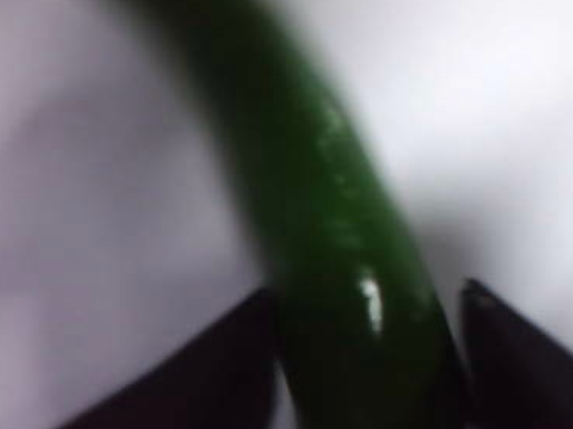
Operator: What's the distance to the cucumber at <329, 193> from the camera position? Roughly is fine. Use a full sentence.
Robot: The range from the camera to the cucumber at <329, 193> is 116 mm.
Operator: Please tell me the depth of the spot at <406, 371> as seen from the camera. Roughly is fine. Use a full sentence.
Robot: The spot at <406, 371> appears at a camera distance of 111 mm.
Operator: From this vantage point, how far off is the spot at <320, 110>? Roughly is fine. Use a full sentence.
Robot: The spot at <320, 110> appears at a camera distance of 120 mm.
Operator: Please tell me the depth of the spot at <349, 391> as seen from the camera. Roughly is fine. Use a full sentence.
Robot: The scene depth at the spot at <349, 391> is 112 mm.
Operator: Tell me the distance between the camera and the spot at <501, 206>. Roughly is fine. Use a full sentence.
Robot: The camera is separated from the spot at <501, 206> by 151 mm.
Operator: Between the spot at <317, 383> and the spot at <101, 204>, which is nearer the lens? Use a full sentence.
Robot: Checking the spot at <101, 204> against the spot at <317, 383>, the one with less depth is the spot at <317, 383>.
